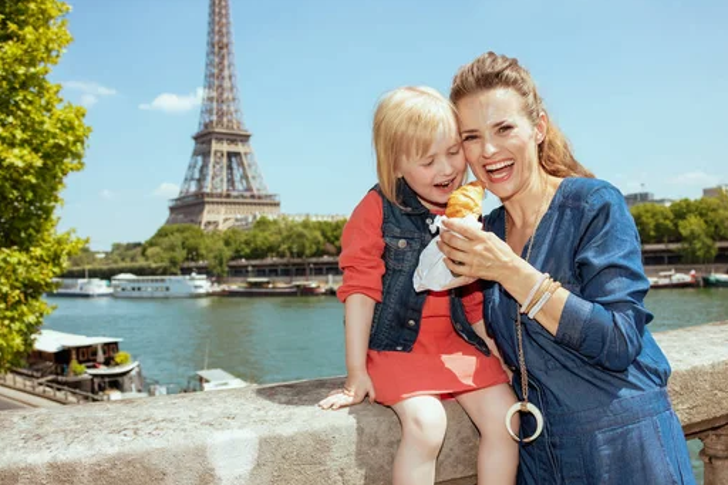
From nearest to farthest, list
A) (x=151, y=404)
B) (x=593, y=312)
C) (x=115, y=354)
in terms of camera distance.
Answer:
(x=593, y=312) < (x=151, y=404) < (x=115, y=354)

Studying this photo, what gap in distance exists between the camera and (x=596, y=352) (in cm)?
133

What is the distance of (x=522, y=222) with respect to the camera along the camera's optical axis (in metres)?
1.65

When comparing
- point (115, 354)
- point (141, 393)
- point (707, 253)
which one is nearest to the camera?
point (141, 393)

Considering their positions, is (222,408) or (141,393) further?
(141,393)

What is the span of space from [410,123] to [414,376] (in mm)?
654

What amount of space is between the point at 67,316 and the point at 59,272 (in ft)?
161

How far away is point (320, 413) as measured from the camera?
1.48m

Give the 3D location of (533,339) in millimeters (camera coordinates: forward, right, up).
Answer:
(1480, 372, -212)

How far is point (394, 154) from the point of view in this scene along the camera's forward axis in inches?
72.9

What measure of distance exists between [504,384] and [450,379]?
139mm

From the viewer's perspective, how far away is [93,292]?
7233 centimetres

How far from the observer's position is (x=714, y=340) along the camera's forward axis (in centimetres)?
201

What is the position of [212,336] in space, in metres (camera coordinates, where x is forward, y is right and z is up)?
(33.03, -7.27, -4.52)

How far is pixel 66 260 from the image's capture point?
8.11m

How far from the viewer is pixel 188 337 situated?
1317 inches

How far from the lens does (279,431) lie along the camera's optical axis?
1.38m

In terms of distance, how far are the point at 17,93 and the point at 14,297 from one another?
2066 mm

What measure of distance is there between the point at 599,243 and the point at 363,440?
0.65 meters

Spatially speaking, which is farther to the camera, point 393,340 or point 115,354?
point 115,354

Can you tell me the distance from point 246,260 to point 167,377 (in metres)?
52.9

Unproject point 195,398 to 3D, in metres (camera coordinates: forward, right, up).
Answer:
(1.65, -0.40, -0.38)
